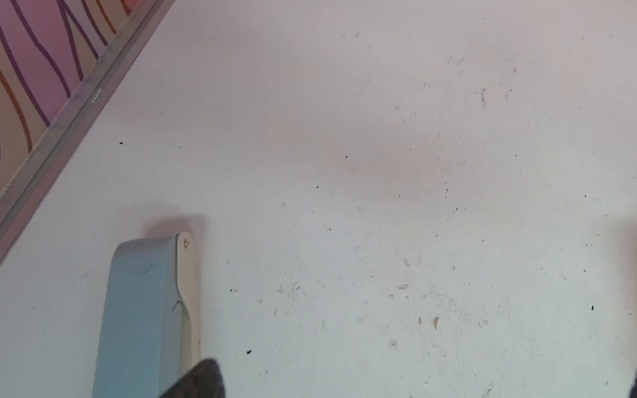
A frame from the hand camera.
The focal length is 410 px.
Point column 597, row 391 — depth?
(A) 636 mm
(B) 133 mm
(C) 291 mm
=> C
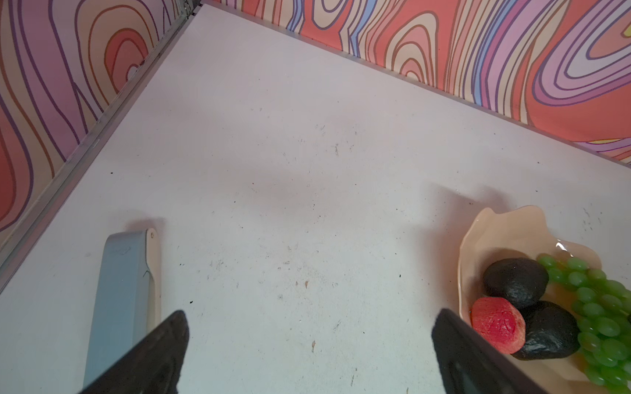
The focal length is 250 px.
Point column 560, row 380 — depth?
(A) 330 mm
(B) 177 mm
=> A
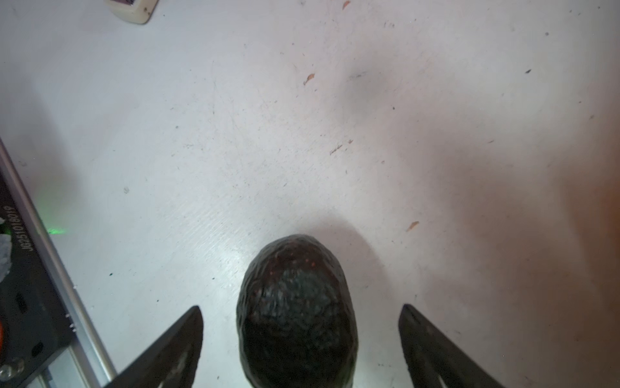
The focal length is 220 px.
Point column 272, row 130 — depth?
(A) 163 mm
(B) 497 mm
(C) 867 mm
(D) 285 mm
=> A
